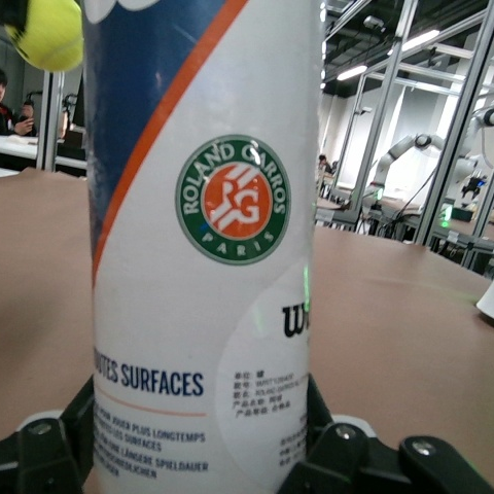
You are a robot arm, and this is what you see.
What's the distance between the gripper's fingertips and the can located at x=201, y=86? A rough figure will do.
around 12 cm
